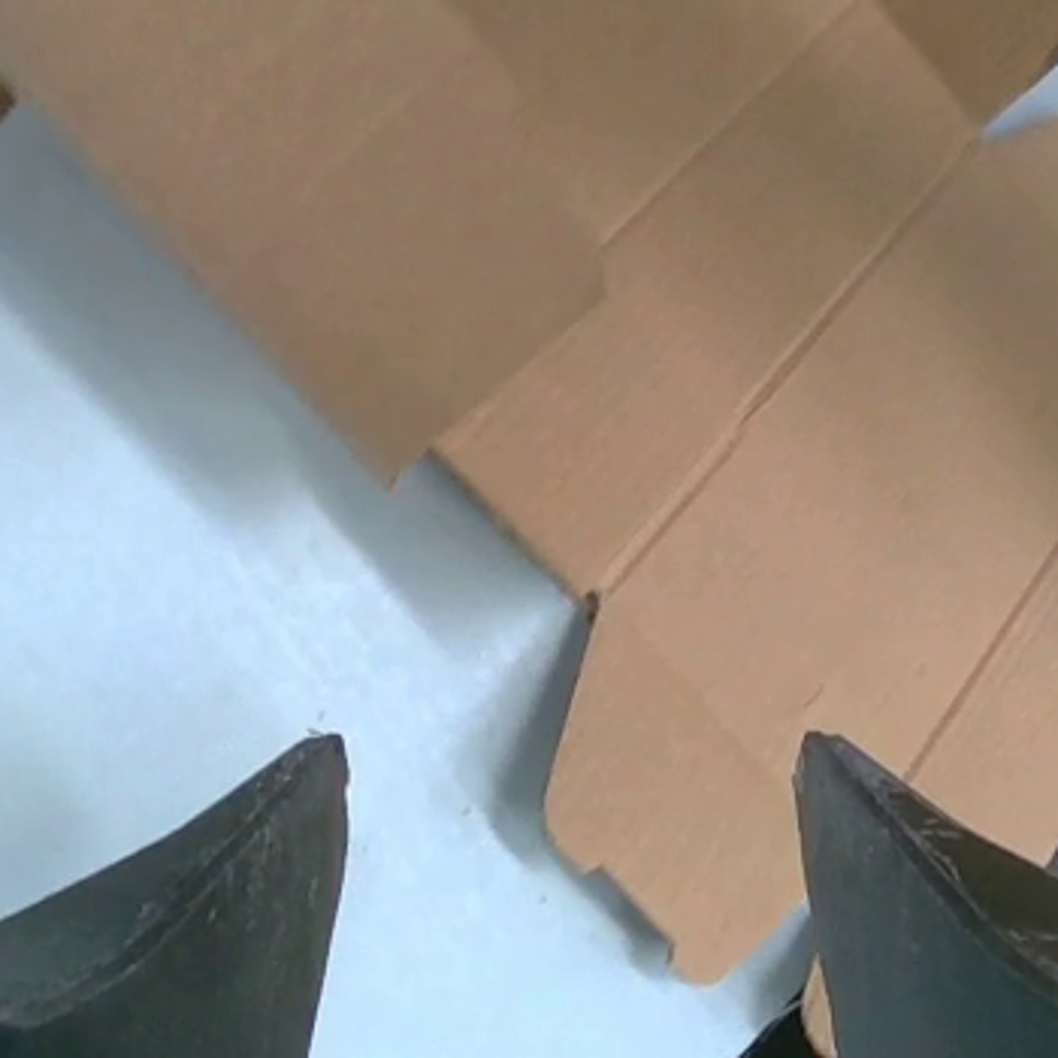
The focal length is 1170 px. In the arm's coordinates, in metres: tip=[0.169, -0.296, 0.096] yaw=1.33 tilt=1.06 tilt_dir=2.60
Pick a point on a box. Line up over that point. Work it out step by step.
Box: pixel (581, 167)
Spot straight below the gripper: (369, 732)
Offset right in the picture ≈ 0.043 m
Offset up in the picture ≈ 0.120 m
Picture right, in the arm's axes = (cos(yaw), sin(yaw)) = (cos(1.33), sin(1.33)) = (0.238, 0.971)
Picture up, in the arm's axes = (-sin(yaw), cos(yaw)) = (-0.971, 0.238)
Move = offset right × picture right + offset up × picture up = 0.043 × (0.238, 0.971) + 0.120 × (-0.971, 0.238) = (-0.106, 0.070) m
Goal = tip + move = (0.169, -0.296) + (-0.106, 0.070) = (0.063, -0.226) m
Distance to move = √((-0.106)² + 0.070²) = 0.127 m
Lined up to begin with (within 0.02 m)? 0.127 ≥ 0.02, so no
